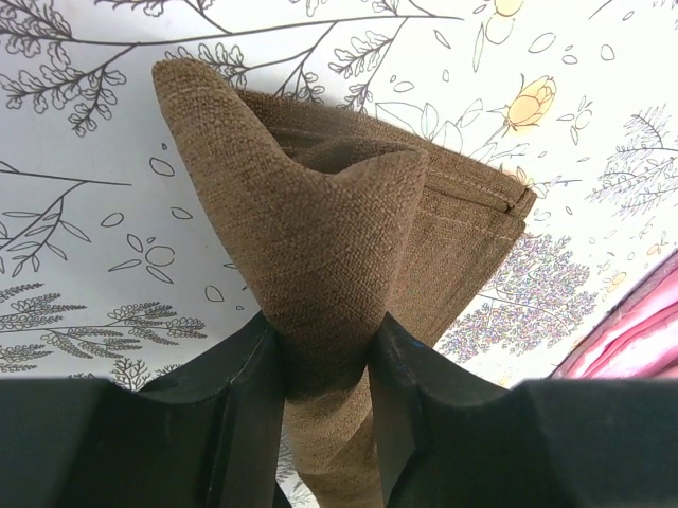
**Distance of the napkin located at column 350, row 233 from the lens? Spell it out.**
ten centimetres

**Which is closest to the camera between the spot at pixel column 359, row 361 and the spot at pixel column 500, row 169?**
the spot at pixel column 359, row 361

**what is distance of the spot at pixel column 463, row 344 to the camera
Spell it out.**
twenty-three centimetres

